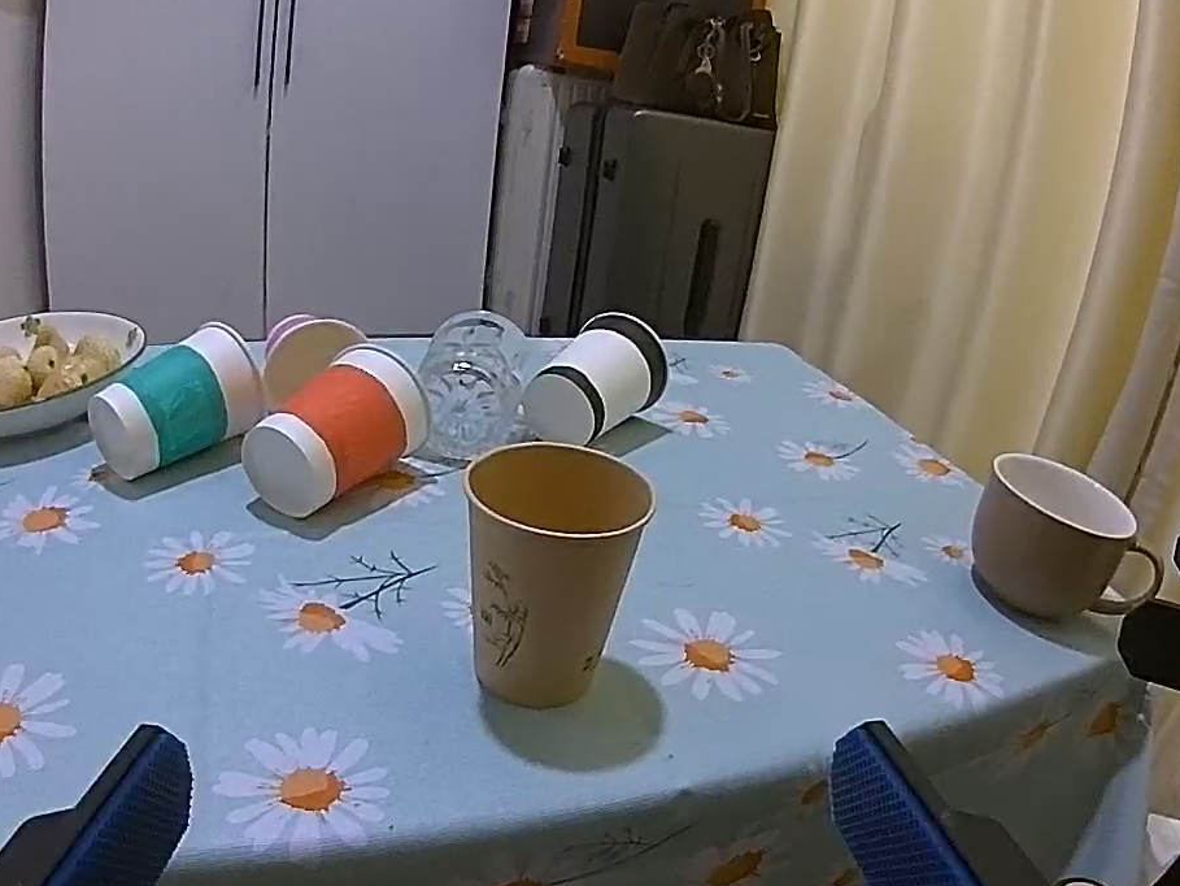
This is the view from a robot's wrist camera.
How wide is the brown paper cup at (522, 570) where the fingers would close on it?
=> 2in.
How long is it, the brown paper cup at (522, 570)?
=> 4in.
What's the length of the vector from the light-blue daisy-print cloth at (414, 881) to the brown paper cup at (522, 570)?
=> 5in.
